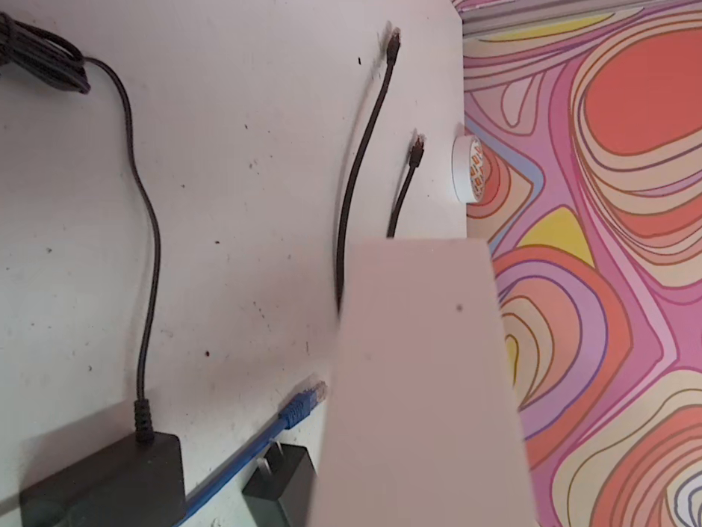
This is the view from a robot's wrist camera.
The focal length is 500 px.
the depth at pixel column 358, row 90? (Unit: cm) 43.0 cm
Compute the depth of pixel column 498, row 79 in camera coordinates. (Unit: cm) 77.2 cm
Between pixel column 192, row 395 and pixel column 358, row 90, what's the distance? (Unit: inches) 10.7 in
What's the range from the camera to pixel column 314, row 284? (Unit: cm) 36.9 cm
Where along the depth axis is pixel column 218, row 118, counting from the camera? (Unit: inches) 11.2 in
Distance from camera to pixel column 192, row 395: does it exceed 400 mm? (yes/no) No
